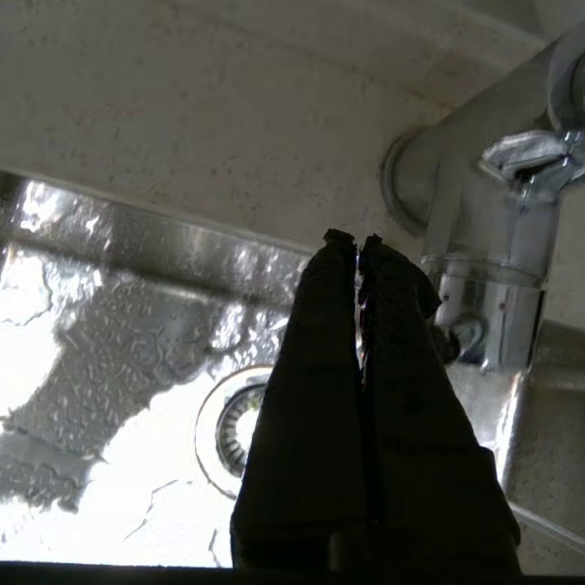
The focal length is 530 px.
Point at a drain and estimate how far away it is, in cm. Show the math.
Pixel: (229, 411)
Edge pixels: (210, 482), (240, 371)
Span in pixels = sqrt((240 - 210)^2 + (482 - 371)^2) = 115 px
True span ≈ 9.5 cm
Depth = focal length * true span / span in pixels = 530 * 9.5 / 115 = 43.8 cm
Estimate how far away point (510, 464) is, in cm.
49.4
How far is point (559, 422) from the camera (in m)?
0.453
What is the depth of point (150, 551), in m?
0.426
